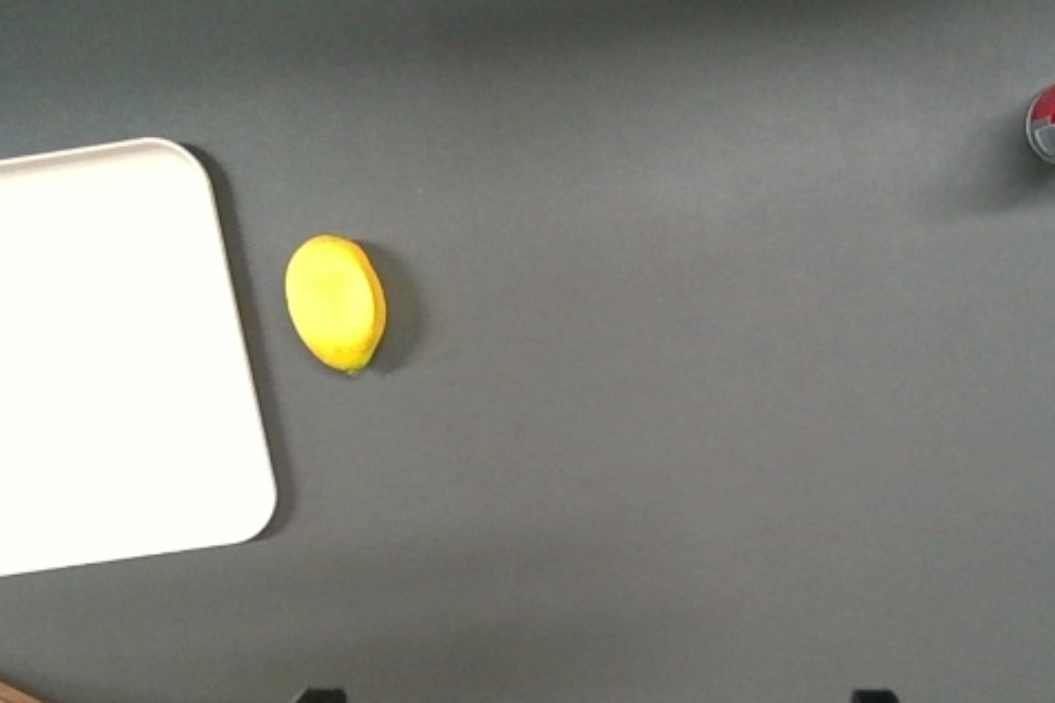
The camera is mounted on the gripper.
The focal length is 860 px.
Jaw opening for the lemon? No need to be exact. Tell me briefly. 0.06 m, roughly.
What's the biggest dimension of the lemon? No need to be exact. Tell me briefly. Probably 0.08 m.
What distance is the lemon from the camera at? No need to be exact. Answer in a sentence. It's about 0.52 m away.
